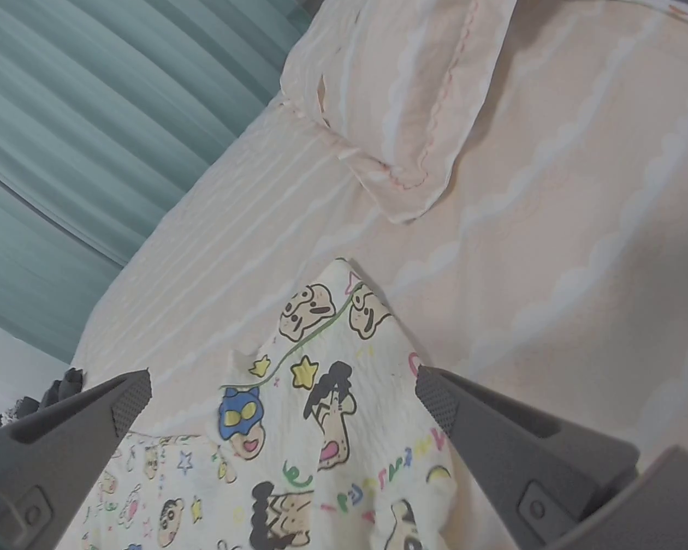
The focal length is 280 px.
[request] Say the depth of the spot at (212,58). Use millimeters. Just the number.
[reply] 902
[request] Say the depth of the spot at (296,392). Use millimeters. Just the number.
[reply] 187
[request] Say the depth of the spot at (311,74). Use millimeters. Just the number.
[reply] 379
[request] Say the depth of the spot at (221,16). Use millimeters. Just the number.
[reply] 819
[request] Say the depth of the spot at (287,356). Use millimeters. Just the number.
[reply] 205
